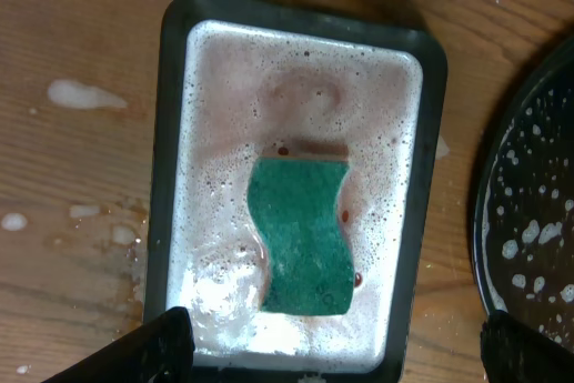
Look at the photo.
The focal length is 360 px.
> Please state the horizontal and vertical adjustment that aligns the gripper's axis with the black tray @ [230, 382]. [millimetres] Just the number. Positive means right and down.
-81, 170
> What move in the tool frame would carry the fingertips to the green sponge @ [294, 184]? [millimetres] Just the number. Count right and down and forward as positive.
-30, 29, 161
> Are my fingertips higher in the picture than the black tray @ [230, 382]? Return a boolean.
true
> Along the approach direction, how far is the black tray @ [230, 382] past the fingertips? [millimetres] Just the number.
111
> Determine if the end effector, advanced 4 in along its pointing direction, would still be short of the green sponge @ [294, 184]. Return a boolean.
true
